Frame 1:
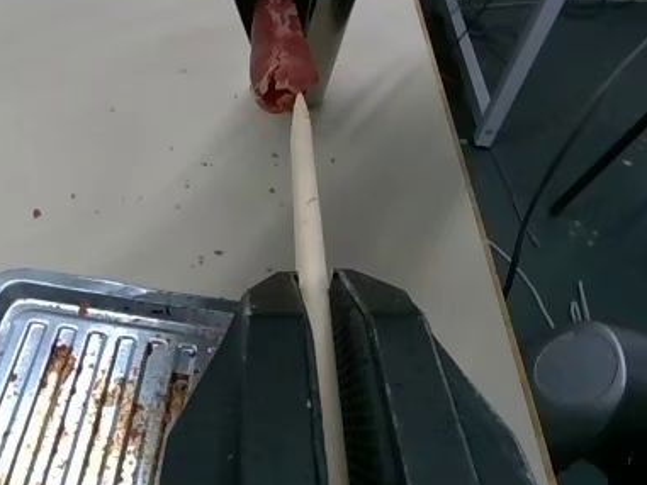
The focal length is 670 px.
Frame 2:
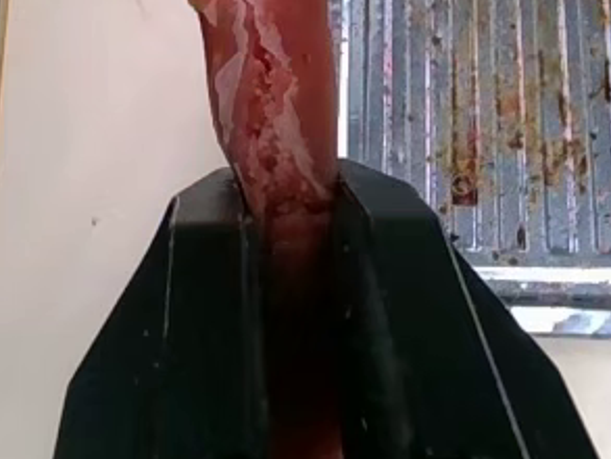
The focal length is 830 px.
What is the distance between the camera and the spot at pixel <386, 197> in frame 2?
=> 3.2 in.
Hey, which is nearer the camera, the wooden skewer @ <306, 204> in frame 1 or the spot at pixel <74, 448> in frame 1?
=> Pretty sure it's the wooden skewer @ <306, 204> in frame 1.
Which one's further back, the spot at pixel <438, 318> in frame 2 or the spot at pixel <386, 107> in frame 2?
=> The spot at pixel <386, 107> in frame 2 is more distant.
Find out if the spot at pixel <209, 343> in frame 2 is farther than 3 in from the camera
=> Nope.
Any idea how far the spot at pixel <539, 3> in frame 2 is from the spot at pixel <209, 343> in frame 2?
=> I'd say 7.8 in.
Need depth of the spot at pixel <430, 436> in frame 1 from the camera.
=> The camera is 2.5 in from the spot at pixel <430, 436> in frame 1.
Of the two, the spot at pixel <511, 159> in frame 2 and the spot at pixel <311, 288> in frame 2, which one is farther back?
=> That would be the spot at pixel <511, 159> in frame 2.
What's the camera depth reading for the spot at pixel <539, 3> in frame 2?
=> About 9.2 in.
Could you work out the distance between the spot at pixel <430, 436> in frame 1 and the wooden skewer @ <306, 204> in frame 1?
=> About 2.5 in apart.
